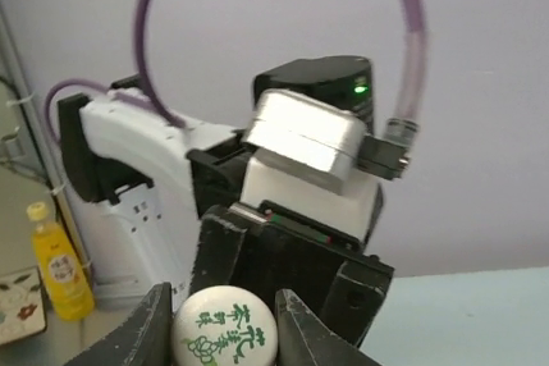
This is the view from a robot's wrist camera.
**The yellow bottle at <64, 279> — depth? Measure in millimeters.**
833 mm.

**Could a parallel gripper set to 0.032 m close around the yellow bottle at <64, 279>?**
No.

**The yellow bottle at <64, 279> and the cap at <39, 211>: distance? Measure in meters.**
0.124 m.

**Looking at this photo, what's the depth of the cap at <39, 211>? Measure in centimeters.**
78.1 cm.

